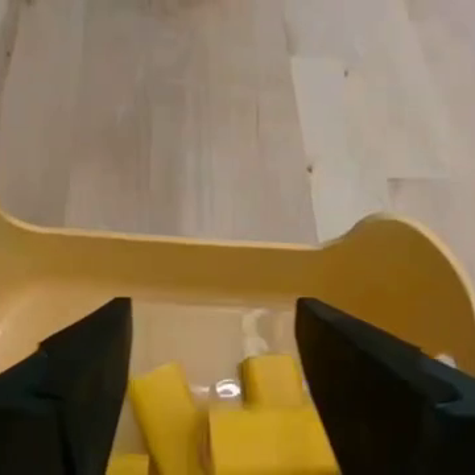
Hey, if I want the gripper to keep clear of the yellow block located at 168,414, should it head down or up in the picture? Up.
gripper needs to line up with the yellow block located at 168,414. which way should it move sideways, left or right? Left.
